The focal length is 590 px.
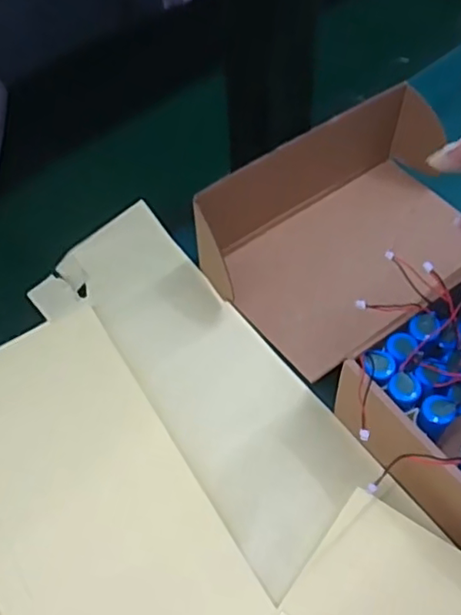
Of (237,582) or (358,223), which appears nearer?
(237,582)

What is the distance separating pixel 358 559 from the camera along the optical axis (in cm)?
30.2

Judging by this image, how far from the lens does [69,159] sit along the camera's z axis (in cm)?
54.5

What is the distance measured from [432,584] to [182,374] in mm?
204

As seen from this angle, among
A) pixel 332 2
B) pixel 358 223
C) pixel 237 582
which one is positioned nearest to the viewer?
pixel 237 582

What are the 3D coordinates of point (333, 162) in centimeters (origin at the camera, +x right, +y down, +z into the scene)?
(8.1, -10.5, 47.1)

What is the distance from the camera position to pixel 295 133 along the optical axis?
42.7cm

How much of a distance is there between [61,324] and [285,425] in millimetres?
171

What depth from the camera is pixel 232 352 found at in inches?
16.08

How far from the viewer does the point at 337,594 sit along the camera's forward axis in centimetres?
29.5

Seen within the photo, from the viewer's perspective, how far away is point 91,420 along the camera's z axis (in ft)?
1.240

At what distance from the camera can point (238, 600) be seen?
0.301 metres

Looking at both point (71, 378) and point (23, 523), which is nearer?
point (23, 523)

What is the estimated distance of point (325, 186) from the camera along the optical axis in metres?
0.483

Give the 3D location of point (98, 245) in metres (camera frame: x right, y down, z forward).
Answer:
(-0.094, -0.040, 0.457)

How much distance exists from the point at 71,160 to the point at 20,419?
0.829ft

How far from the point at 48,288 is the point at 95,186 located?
0.451 feet

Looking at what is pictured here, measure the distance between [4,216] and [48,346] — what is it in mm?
160

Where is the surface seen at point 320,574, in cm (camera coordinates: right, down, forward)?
(5.0, 14.8, 30.3)

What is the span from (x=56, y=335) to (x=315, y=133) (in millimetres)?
229

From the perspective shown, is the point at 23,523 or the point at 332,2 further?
the point at 332,2

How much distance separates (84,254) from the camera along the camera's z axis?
45.5cm

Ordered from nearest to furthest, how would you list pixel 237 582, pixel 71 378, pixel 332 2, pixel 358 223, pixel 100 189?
pixel 237 582 → pixel 71 378 → pixel 358 223 → pixel 100 189 → pixel 332 2
